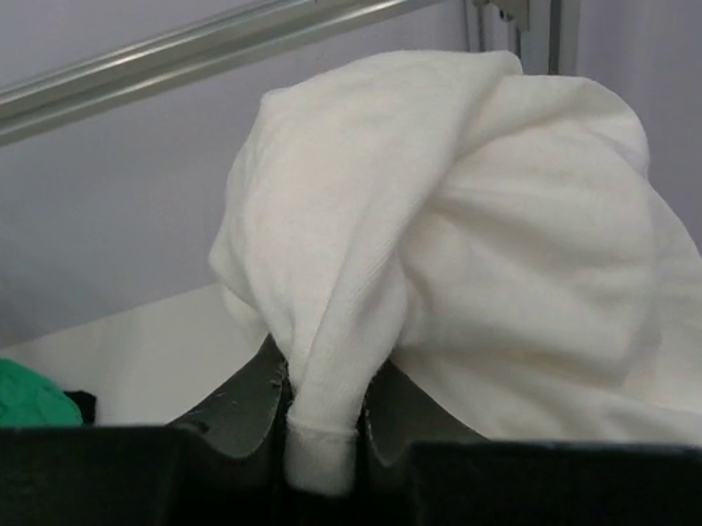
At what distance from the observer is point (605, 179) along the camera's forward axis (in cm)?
14.0

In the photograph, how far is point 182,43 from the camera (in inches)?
13.83

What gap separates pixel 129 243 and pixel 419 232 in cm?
80.0

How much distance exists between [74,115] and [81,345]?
0.633m

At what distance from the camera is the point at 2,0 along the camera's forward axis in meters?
0.566

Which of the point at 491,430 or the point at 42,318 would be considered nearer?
the point at 491,430

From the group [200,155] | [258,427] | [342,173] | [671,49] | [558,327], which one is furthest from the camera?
[200,155]

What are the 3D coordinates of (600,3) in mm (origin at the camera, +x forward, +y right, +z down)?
(385, 179, -186)

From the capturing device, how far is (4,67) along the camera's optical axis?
61.2 centimetres

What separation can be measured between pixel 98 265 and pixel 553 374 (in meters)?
0.846

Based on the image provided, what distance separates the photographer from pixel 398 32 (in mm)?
708

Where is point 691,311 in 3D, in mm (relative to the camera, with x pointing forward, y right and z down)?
(158, 97, 14)

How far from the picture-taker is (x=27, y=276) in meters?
0.840

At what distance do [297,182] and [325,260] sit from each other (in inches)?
0.82

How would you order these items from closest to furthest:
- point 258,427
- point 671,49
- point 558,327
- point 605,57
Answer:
1. point 258,427
2. point 558,327
3. point 671,49
4. point 605,57

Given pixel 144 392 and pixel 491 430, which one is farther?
pixel 144 392

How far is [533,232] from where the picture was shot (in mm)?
135

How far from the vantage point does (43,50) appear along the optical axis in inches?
24.01

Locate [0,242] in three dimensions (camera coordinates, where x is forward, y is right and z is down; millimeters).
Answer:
(790, -519, -31)

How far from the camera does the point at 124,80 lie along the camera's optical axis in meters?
0.361

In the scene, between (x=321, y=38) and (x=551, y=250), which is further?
(x=321, y=38)

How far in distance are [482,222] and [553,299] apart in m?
0.028

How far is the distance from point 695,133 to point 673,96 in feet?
0.098
